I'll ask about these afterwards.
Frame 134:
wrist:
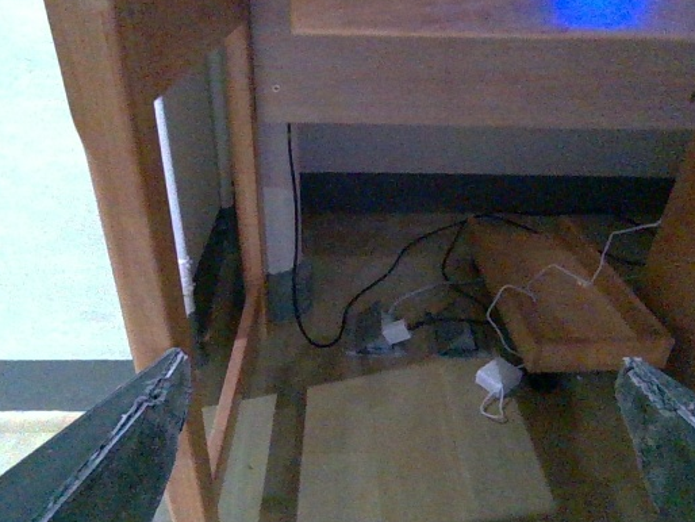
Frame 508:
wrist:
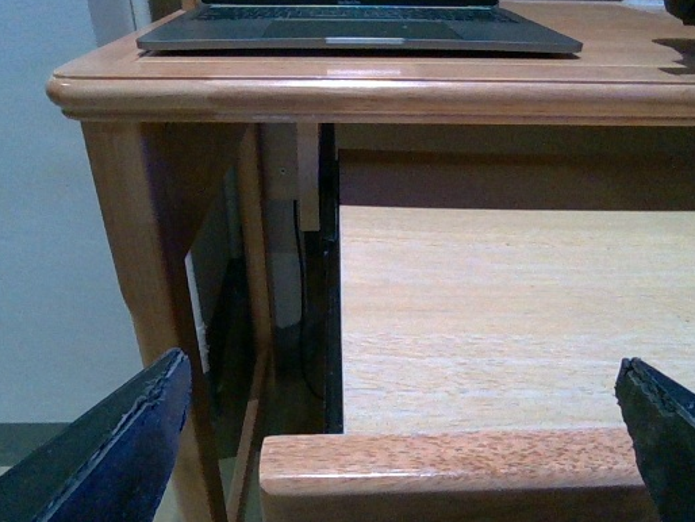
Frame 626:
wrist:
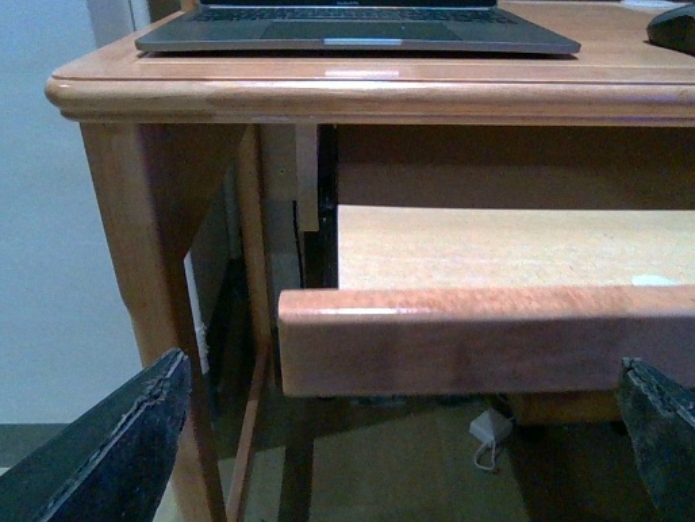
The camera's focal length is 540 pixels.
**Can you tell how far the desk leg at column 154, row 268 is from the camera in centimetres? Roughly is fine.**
Looks like 37 centimeters.

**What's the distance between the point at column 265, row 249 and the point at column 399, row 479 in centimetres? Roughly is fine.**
Straight line: 46 centimeters.

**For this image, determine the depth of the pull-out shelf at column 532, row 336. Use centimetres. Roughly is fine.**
21 centimeters, roughly.

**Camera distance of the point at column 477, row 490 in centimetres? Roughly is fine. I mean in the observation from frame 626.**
92 centimeters or so.

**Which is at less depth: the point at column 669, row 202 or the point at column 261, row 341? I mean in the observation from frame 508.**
The point at column 669, row 202 is closer to the camera.

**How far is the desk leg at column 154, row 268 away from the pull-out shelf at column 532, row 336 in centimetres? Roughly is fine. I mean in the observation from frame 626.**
It comes to 26 centimeters.

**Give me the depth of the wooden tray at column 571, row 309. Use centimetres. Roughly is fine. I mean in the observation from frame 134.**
I'd estimate 102 centimeters.

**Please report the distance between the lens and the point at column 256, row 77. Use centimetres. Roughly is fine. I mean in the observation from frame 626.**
It's 29 centimeters away.

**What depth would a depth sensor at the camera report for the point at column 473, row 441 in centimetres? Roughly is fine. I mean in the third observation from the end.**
Roughly 90 centimeters from the viewpoint.

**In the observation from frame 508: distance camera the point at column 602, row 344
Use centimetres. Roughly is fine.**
Estimated at 23 centimeters.

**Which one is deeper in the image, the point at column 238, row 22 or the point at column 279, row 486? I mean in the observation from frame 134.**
I think the point at column 279, row 486.

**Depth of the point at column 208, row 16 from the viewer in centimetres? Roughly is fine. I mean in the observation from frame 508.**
Roughly 44 centimeters.

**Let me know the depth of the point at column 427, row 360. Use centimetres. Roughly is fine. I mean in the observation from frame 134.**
109 centimeters.

